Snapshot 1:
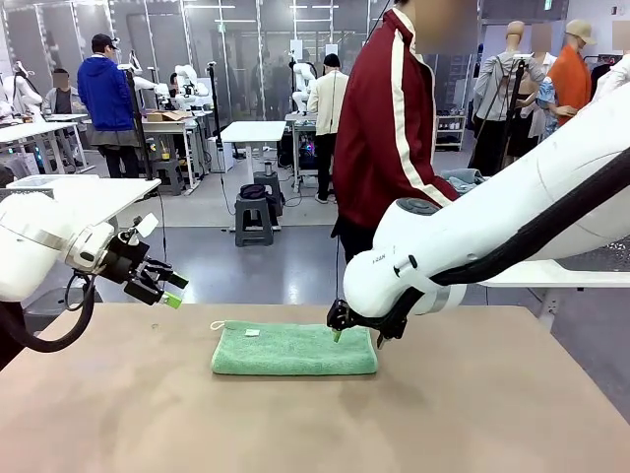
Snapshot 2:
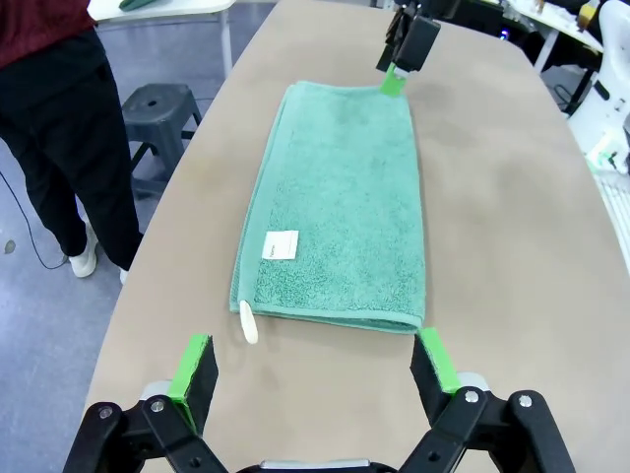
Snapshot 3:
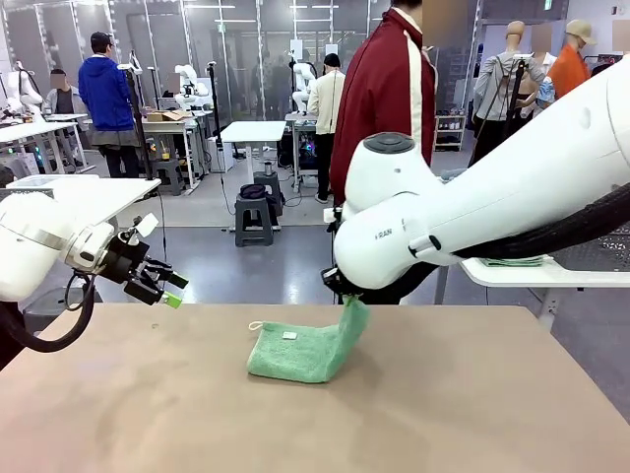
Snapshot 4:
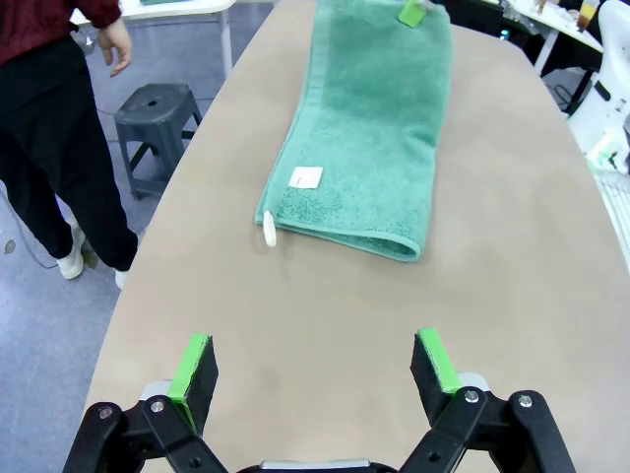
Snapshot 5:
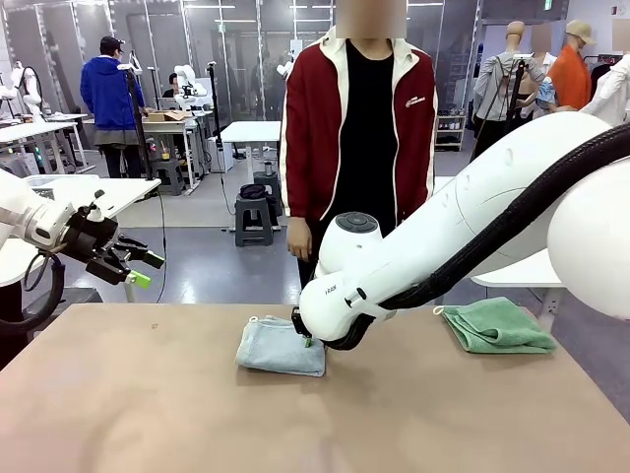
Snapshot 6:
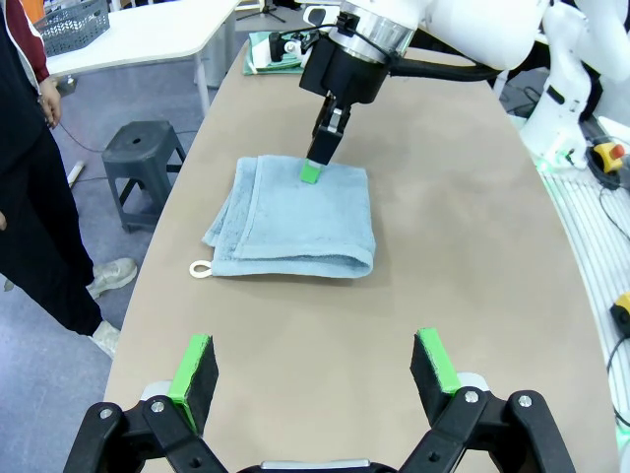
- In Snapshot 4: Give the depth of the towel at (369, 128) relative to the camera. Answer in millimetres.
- 412 mm
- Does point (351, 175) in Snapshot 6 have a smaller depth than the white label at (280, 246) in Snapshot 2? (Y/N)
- N
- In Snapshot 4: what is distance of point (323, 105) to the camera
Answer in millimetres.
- 421 mm
